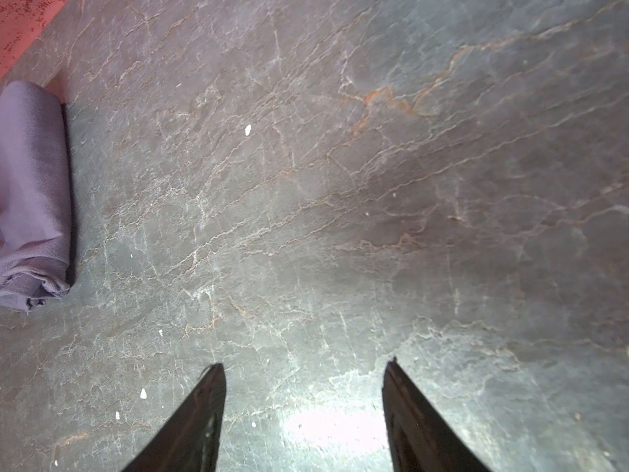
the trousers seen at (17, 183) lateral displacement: Left 35 centimeters.
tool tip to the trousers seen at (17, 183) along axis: 25 centimeters.
